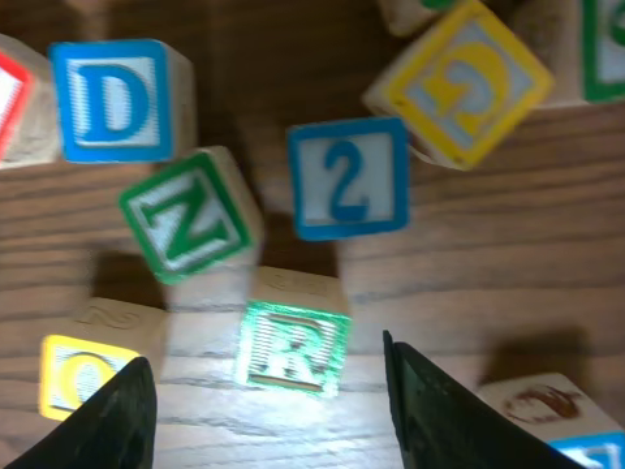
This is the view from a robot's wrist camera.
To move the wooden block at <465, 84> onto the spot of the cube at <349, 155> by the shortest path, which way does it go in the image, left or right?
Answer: Left.
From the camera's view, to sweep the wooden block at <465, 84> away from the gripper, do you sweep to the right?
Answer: Yes.
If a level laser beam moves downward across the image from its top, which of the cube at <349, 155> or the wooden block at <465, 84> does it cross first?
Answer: The wooden block.
